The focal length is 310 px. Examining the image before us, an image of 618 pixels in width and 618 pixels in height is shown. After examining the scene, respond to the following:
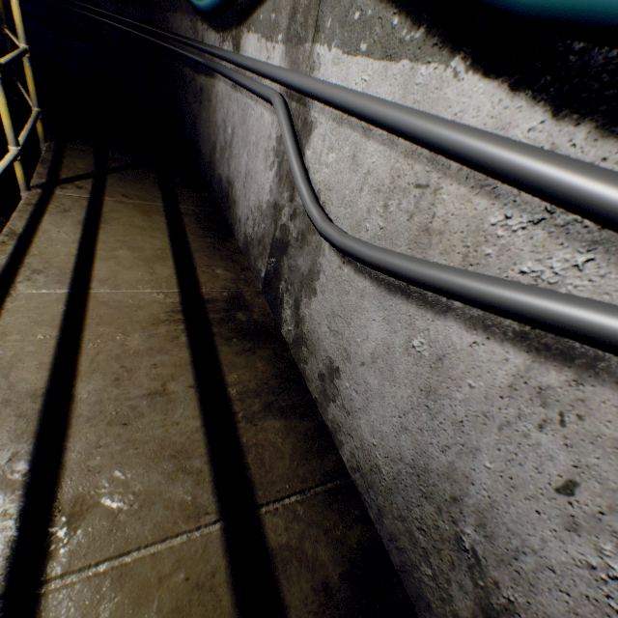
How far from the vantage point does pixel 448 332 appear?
0.79 metres

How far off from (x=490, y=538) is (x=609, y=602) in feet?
0.70

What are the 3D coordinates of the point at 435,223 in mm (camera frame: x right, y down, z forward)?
(331, -223, 805)

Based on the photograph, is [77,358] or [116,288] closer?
[77,358]

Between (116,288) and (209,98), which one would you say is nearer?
(116,288)

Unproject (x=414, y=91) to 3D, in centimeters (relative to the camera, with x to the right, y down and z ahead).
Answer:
(29, -59, 84)

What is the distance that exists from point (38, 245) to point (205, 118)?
7.03ft

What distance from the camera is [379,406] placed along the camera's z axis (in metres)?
1.05

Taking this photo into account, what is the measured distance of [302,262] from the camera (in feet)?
4.91

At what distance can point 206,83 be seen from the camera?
9.84 feet

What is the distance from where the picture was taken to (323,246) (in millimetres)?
1315

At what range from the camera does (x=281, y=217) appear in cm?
170

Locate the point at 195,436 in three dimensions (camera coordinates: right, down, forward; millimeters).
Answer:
(-429, 483, 1167)

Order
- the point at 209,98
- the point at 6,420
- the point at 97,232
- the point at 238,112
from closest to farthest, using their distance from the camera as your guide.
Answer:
the point at 6,420 < the point at 97,232 < the point at 238,112 < the point at 209,98

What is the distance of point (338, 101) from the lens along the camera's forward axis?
1005 millimetres

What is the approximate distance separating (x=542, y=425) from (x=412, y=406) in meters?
0.34

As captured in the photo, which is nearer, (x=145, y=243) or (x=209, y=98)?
(x=145, y=243)

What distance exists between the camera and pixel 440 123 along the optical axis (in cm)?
68

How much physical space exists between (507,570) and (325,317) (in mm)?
919

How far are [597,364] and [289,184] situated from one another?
1423mm

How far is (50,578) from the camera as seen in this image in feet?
2.57

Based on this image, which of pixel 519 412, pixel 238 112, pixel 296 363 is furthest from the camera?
pixel 238 112

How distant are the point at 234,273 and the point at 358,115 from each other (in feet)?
4.59
